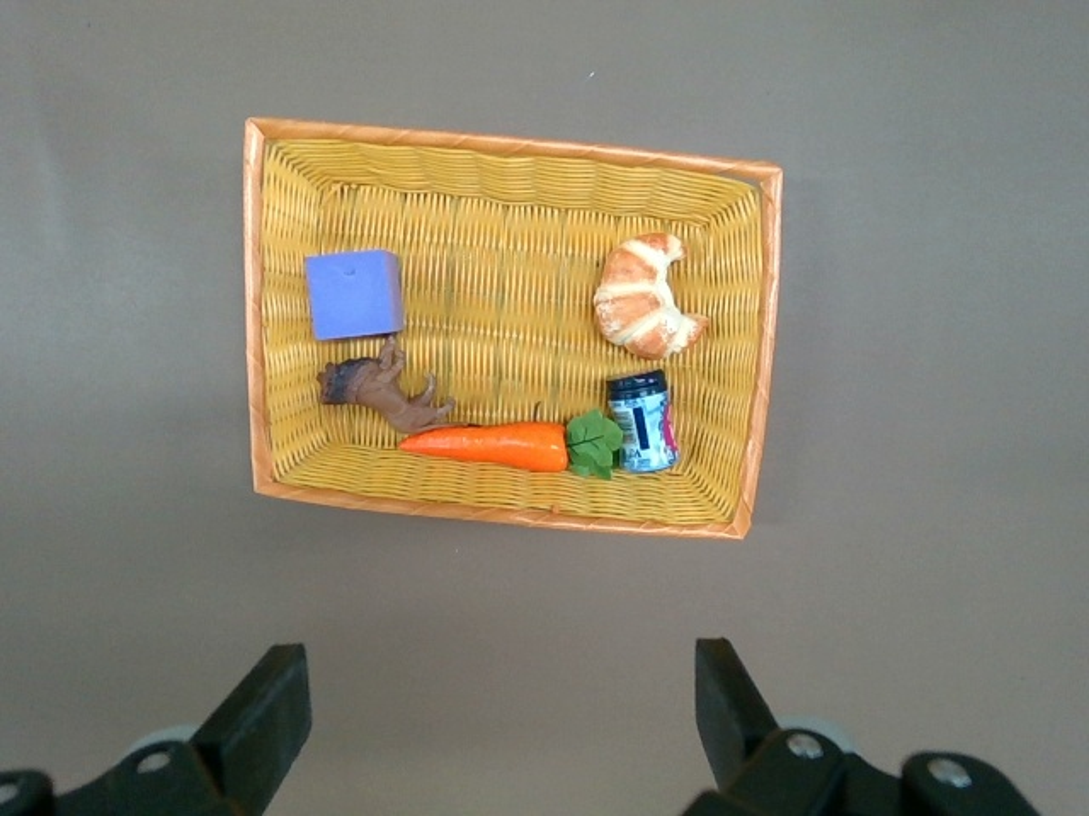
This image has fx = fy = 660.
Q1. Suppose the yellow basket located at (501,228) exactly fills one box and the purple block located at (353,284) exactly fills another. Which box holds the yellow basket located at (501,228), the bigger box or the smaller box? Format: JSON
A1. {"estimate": "the bigger box"}

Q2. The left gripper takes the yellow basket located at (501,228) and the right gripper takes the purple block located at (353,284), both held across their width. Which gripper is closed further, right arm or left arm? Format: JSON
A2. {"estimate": "right arm"}

